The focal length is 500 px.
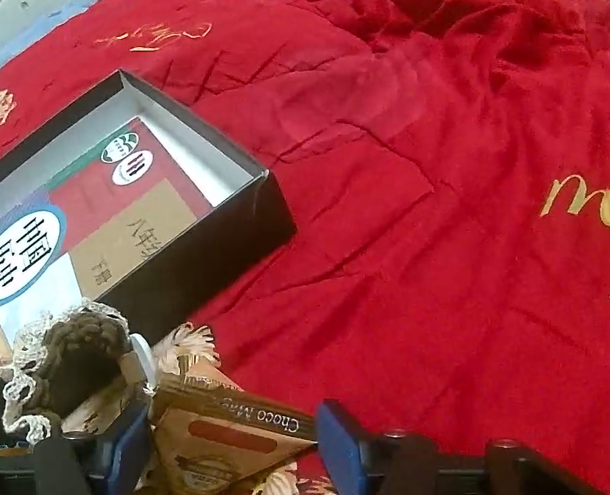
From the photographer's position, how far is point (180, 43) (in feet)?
1.389

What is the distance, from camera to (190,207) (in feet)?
0.844

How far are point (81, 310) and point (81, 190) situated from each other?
0.162 meters

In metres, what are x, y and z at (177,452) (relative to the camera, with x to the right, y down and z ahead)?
(-0.034, 0.057, 0.127)

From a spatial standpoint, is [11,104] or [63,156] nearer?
[63,156]

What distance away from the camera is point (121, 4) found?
0.654 meters

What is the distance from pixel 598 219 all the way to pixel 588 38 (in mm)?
154

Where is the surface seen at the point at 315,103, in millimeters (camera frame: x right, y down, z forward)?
(7, -84, 285)

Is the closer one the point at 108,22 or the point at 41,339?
the point at 41,339

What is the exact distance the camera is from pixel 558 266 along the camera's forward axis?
0.165 metres

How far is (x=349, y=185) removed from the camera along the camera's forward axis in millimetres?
231

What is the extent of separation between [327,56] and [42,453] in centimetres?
29.7

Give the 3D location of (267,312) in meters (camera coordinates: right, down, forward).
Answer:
(-0.015, 0.026, 0.198)

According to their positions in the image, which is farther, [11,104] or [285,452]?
[11,104]

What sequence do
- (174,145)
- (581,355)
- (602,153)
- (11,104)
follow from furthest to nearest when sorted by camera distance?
(11,104) > (174,145) > (602,153) > (581,355)

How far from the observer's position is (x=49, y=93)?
47.9 cm

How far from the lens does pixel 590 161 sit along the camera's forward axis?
0.186 m

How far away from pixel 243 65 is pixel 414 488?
1.002ft

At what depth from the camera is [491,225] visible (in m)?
0.190

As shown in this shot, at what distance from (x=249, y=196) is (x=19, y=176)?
9.08 inches

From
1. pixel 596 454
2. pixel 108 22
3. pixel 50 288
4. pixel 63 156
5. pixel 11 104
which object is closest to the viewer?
pixel 596 454

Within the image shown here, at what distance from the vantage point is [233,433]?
0.129 meters

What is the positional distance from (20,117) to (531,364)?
0.526 meters
